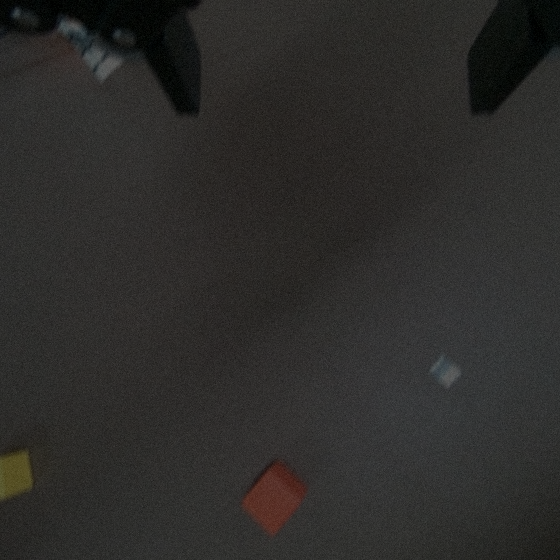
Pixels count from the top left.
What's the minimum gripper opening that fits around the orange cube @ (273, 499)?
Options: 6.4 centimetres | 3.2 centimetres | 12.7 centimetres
6.4 centimetres
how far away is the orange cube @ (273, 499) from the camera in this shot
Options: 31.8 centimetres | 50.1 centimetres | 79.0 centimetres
50.1 centimetres
